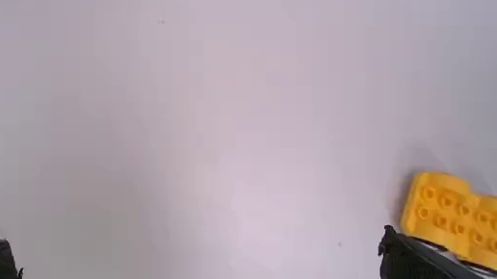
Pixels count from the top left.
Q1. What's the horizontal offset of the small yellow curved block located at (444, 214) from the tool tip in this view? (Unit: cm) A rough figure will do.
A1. right by 19

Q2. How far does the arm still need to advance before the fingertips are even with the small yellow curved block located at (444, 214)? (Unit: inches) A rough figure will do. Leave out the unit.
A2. 6

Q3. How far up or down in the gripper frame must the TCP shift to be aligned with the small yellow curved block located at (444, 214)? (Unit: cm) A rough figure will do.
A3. down by 12

